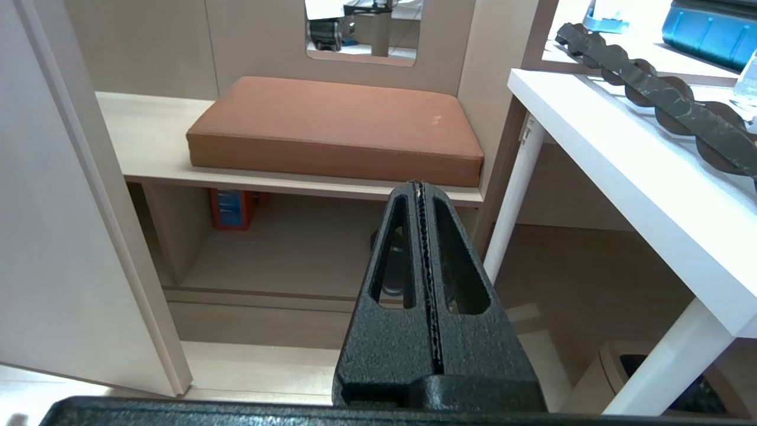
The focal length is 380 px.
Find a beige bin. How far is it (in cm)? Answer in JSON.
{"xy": [605, 377], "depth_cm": 75.4}
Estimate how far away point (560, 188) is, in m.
1.489
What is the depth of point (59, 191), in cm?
57.3
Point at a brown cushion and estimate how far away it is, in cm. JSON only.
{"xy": [287, 126], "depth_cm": 92.3}
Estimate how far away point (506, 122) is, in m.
0.782
